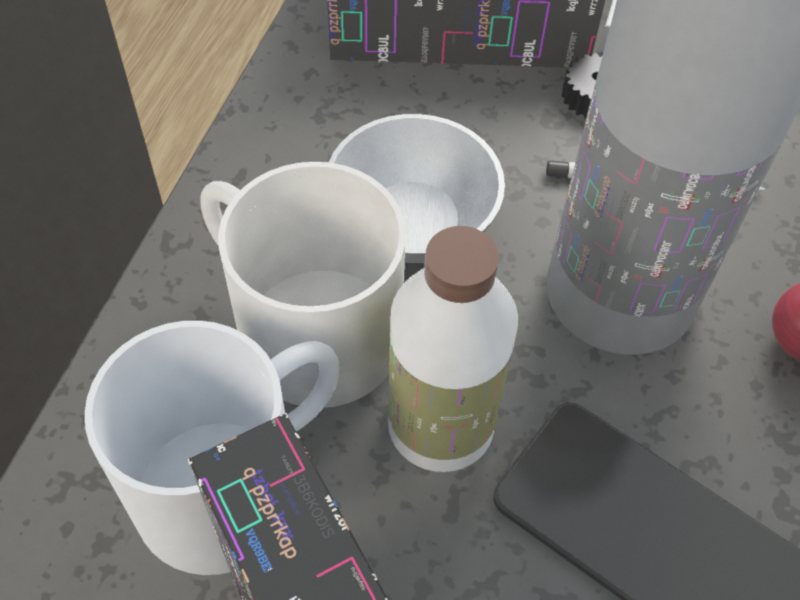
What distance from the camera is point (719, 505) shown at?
0.506 m

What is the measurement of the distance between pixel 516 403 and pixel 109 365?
22.0cm

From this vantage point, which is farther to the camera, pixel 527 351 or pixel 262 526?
pixel 527 351

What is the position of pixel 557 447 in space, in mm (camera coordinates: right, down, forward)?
(82, 77, 522)

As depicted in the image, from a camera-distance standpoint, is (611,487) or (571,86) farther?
(571,86)

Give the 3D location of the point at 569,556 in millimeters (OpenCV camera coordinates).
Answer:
(83, 126, 491)

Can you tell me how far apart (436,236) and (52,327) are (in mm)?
847

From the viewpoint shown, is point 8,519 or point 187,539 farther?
point 8,519

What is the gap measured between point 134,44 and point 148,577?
157.4 centimetres

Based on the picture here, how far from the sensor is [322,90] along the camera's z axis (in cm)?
66.9

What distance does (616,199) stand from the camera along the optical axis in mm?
467

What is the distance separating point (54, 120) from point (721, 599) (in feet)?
2.687

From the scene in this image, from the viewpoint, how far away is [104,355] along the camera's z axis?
555 millimetres

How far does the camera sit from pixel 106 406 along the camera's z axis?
0.444 m

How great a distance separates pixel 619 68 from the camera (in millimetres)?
421

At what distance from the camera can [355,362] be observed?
50.9 centimetres

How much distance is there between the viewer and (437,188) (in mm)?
620
